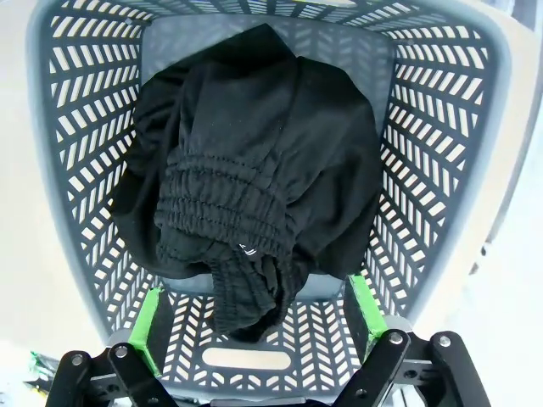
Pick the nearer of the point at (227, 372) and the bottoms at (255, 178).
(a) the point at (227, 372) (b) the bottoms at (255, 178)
(b) the bottoms at (255, 178)
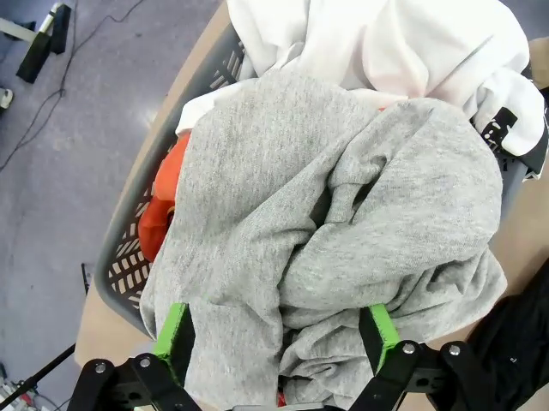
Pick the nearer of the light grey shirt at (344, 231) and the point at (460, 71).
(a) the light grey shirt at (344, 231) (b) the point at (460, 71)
(a) the light grey shirt at (344, 231)
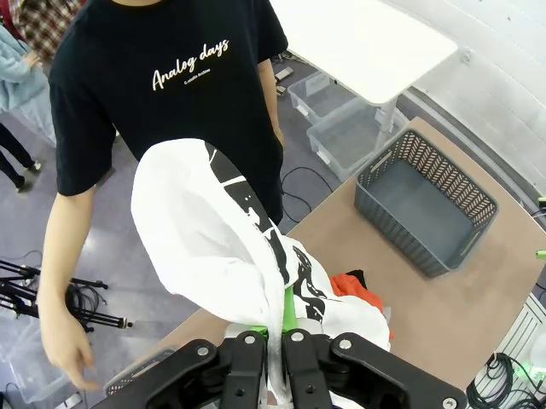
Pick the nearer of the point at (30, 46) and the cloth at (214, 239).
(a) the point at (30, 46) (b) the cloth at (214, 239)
(b) the cloth at (214, 239)
